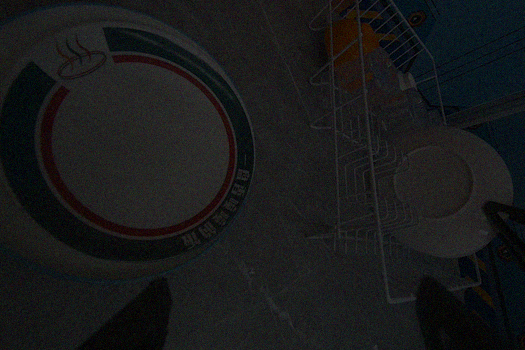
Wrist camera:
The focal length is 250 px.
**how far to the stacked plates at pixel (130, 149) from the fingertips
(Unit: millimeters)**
roughly 181 mm

